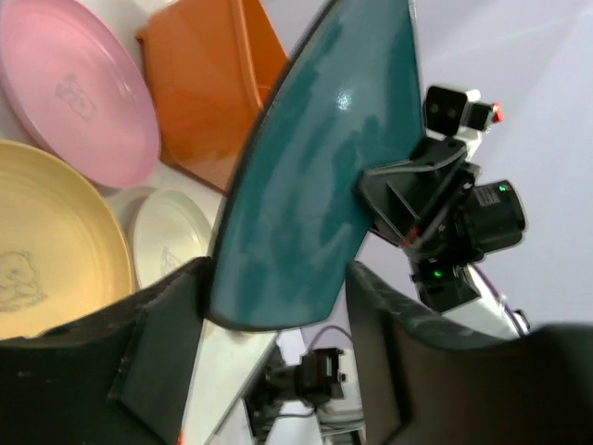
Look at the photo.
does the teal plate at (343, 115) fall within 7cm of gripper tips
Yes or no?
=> No
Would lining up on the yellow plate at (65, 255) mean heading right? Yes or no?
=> No
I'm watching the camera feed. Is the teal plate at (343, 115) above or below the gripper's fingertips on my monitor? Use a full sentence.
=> The teal plate at (343, 115) appears above the gripper's fingertips in the photo.
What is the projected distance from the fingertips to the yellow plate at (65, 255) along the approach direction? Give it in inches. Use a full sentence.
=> The along-axis distance from the fingertips to the yellow plate at (65, 255) works out to 3.8in.
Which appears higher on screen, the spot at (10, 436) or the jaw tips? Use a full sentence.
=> The jaw tips are higher in the photo.
